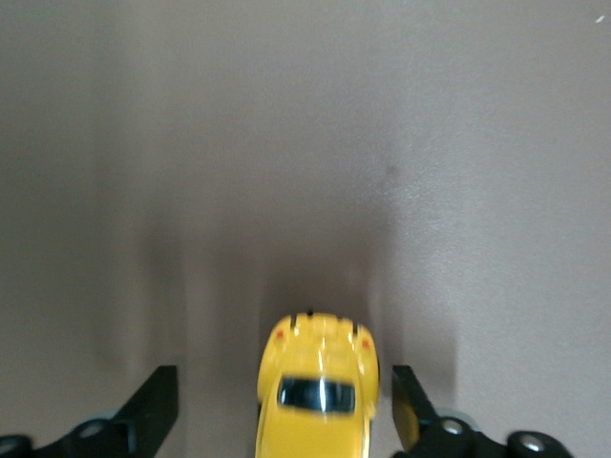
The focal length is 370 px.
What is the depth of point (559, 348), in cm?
14.6
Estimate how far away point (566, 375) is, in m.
0.15
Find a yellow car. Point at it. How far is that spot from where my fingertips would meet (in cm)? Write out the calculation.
Where the fingertips would meet: pixel (285, 373), depth ≈ 16.4 cm
Yellow car: pixel (319, 371), depth ≈ 12.5 cm
Forward = object depth - fingertip depth = 12.5 - 16.4 = -3.9 cm
Right of the fingertips ≈ 1.4 cm
Down from the fingertips ≈ -1.5 cm
Total distance = √(forward² + right² + down²) = √((-3.9)² + 1.4² + (-1.5)²) = 4.4 cm
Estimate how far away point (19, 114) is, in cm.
16.2
